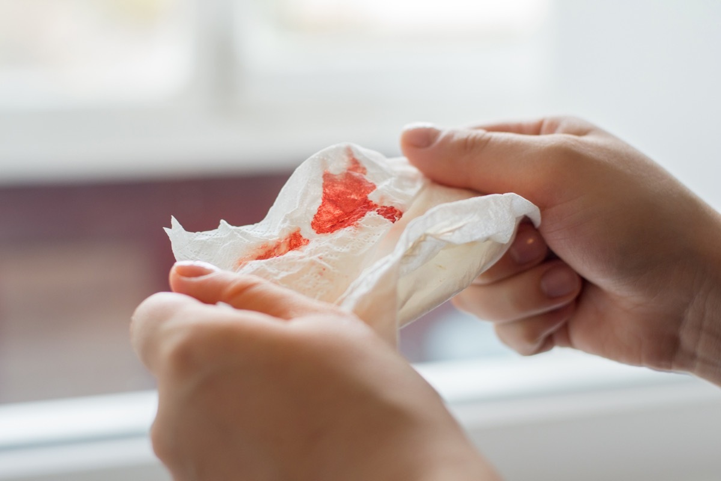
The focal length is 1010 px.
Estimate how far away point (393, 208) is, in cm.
37.8
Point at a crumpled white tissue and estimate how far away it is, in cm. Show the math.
Position in the image: (367, 237)
Endpoints: (170, 239), (540, 219)
Span in pixels = √((540 - 170)² + (239 - 219)²) = 371 px
Actual span ≈ 13.0 cm
Distance from the camera = focal length · actual span / span in pixels = 1010 · 13.0 / 371 = 35.4 cm
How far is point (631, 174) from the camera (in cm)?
41.0
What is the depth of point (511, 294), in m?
0.470
